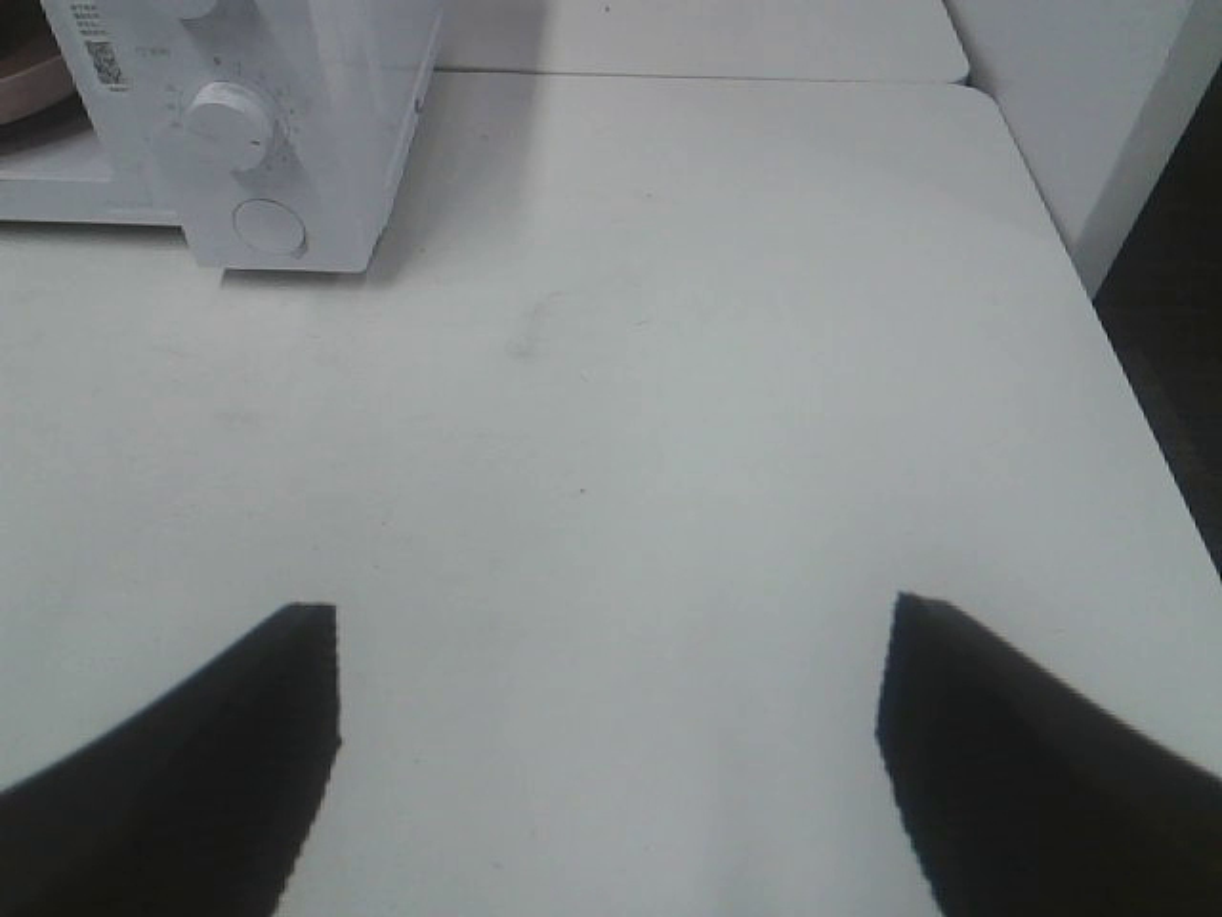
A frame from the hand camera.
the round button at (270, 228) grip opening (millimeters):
35
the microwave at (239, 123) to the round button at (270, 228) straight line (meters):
0.071
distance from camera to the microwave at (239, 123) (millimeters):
432
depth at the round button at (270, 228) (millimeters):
494
